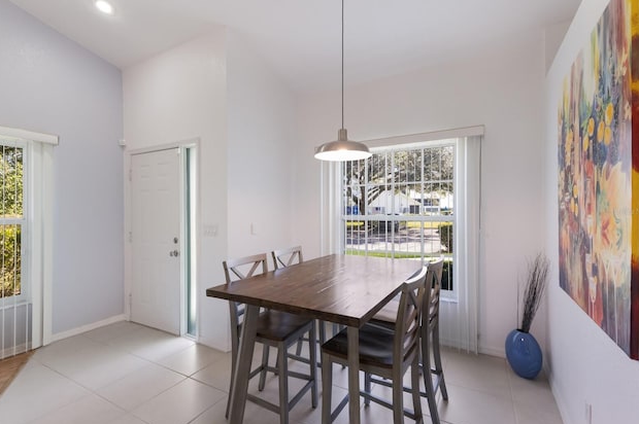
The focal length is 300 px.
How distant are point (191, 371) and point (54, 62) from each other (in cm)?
339

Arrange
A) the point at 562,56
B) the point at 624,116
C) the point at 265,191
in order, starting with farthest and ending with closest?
the point at 265,191 > the point at 562,56 > the point at 624,116

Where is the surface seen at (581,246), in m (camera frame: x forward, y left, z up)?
(1.48, -1.31, -0.17)

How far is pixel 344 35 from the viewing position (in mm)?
2843

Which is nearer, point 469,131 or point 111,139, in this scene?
point 469,131

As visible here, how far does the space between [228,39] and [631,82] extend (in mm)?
2967

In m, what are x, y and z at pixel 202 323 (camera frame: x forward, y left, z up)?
(3.06, 1.18, -1.13)

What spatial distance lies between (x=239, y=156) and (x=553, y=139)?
104 inches

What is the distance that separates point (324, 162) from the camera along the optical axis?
143 inches

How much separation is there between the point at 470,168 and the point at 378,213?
3.50ft

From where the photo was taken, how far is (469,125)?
2.83 metres

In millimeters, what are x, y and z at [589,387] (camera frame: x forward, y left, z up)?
(1505, -1361, -887)

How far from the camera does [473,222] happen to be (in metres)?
2.80

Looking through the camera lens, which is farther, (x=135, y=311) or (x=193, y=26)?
(x=135, y=311)

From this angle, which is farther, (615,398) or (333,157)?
(333,157)

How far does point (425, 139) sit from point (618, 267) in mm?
2116

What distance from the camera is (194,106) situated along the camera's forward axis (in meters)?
3.11

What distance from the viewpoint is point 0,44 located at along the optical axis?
280cm

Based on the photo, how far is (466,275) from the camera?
2860mm

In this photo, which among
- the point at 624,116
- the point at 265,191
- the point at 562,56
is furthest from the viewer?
the point at 265,191

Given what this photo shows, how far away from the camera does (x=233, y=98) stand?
296 cm

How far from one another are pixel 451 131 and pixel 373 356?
2.22m

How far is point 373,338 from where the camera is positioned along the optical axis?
1.78 meters
